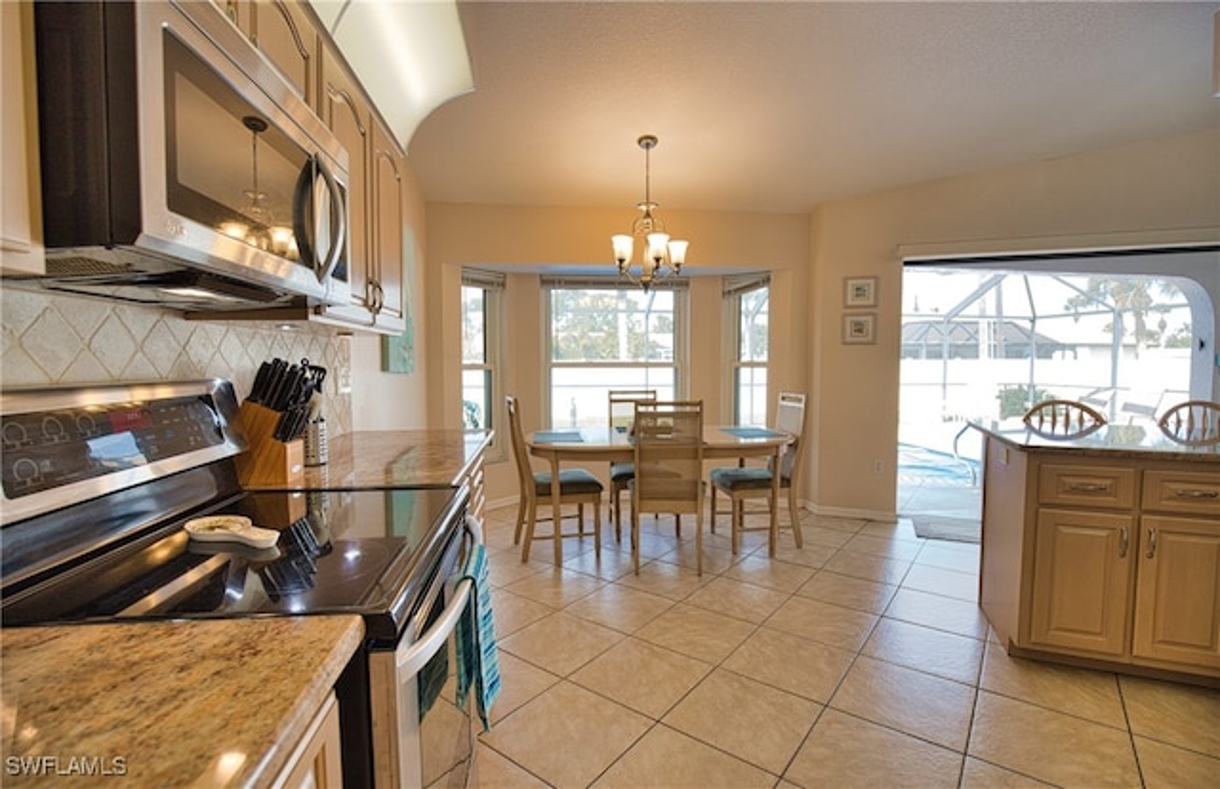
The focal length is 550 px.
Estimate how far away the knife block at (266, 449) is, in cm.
154.2
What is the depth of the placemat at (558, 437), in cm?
357.2
